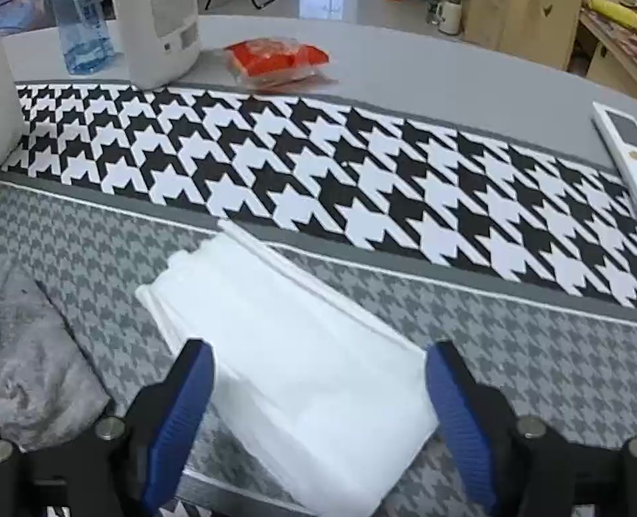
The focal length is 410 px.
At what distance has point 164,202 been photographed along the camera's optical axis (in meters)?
0.203

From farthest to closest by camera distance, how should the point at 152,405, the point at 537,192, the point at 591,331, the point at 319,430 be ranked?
the point at 537,192 → the point at 591,331 → the point at 319,430 → the point at 152,405

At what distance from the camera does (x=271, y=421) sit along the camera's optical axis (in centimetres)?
12.4

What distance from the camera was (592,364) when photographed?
0.488 ft

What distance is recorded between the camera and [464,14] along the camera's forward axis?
2.113 metres

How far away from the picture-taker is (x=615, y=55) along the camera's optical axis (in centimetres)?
48.4

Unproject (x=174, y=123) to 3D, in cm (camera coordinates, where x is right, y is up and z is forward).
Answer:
(-9.5, 8.8, 24.8)

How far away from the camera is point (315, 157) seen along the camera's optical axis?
226 mm

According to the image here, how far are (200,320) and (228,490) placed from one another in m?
0.063

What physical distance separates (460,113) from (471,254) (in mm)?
131

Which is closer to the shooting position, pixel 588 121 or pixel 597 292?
pixel 597 292

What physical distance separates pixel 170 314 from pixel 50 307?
0.058 m

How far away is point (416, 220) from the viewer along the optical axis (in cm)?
19.8

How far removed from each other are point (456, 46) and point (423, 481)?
37.0cm

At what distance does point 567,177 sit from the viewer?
0.744 feet

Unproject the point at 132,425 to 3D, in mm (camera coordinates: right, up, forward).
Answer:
(-40, -37, 77)

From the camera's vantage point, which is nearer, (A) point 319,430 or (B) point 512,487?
(B) point 512,487

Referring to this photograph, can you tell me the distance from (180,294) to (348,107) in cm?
17.3

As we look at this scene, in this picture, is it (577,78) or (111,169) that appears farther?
(577,78)

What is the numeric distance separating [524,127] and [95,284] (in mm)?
288

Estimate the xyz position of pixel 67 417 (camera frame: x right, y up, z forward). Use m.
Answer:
(-0.087, -0.057, 0.116)

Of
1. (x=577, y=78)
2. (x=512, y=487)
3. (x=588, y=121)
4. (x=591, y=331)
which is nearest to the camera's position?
(x=512, y=487)

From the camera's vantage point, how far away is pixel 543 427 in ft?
0.242
